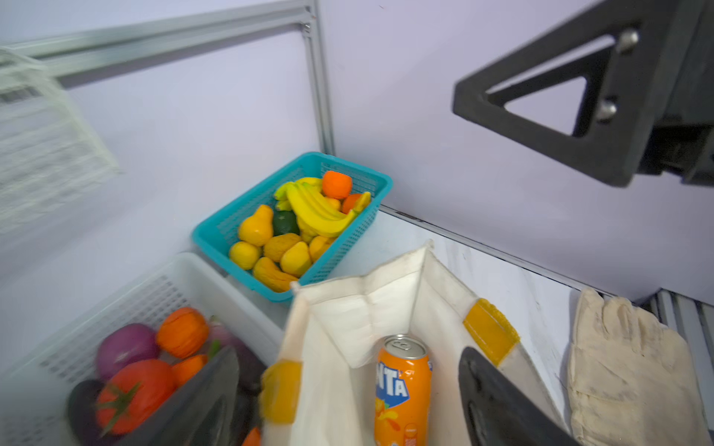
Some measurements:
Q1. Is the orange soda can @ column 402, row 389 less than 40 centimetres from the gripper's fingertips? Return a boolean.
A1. true

